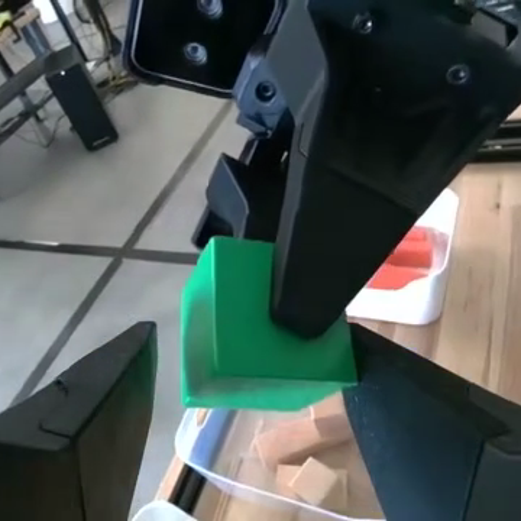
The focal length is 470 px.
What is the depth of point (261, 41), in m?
0.161
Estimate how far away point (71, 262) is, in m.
2.579
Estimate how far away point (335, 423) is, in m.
0.425
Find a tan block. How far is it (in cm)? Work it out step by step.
Pixel: (319, 484)
Edge pixels: (297, 474), (346, 496)
Apparent size = √((346 − 297)² + (496 − 474)²) = 54 px
Actual size ≈ 4.5 cm
Depth = focal length × actual size / apparent size = 470 × 4.5 / 54 = 39.2 cm
